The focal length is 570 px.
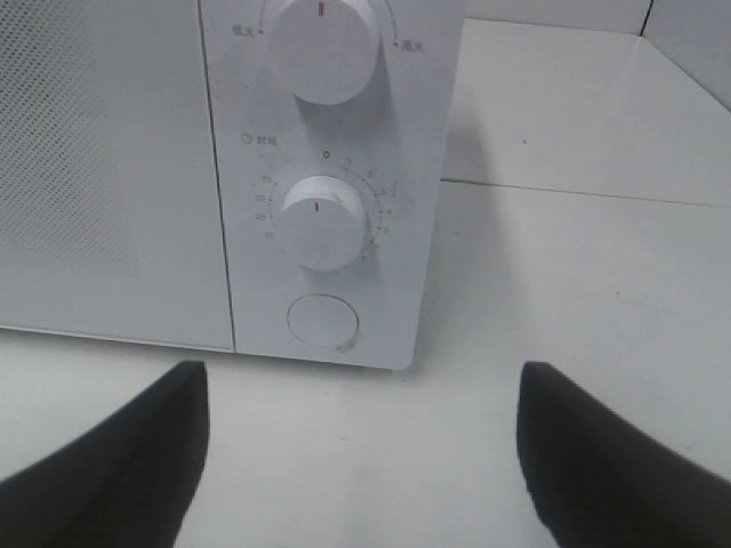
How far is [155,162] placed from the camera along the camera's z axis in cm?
24.2

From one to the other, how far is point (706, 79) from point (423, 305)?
25.25 inches

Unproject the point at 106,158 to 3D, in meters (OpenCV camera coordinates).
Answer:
(-0.109, -0.040, 0.242)

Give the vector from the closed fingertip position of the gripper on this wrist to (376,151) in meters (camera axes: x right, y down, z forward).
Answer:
(0.004, -0.072, 0.109)

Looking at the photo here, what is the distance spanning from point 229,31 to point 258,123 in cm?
3.5

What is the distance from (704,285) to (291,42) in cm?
36.4

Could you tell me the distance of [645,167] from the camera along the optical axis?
1.889 ft

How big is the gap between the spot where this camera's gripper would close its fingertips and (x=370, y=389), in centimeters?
19.1

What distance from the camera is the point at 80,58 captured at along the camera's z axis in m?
0.219

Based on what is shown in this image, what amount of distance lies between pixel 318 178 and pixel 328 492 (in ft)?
0.457

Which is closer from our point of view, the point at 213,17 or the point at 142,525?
the point at 142,525

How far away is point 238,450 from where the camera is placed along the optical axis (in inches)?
10.63

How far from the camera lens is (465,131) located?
61.4cm

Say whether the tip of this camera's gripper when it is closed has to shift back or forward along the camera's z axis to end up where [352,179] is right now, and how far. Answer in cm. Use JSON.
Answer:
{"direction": "forward", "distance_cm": 11.6}

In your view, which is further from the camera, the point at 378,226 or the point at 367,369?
the point at 367,369

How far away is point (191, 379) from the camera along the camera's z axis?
0.104 m

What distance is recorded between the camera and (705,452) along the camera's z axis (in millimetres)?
293

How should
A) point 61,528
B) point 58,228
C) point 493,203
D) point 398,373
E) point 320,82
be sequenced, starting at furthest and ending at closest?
point 493,203, point 398,373, point 58,228, point 320,82, point 61,528

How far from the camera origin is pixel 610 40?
1.006 meters

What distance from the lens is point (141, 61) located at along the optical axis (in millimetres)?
218

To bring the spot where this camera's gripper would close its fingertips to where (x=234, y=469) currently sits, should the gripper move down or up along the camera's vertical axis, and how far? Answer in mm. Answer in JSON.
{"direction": "down", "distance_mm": 68}

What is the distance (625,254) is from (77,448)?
434mm

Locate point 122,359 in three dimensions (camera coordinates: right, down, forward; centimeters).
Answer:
(-13.1, 5.8, 31.1)

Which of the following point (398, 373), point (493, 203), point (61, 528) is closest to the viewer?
point (61, 528)

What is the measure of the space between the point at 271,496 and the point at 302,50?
0.611 ft

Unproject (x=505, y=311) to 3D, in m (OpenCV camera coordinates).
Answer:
(0.091, 0.039, 0.372)
